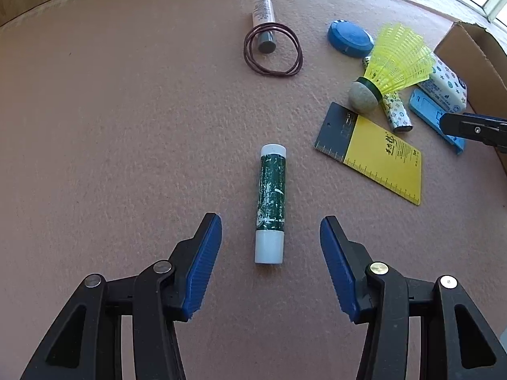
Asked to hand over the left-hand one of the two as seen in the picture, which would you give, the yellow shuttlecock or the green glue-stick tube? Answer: the green glue-stick tube
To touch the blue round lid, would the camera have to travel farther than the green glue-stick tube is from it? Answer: yes
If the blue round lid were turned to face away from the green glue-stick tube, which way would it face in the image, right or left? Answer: right
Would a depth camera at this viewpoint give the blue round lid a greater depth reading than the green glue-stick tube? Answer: yes
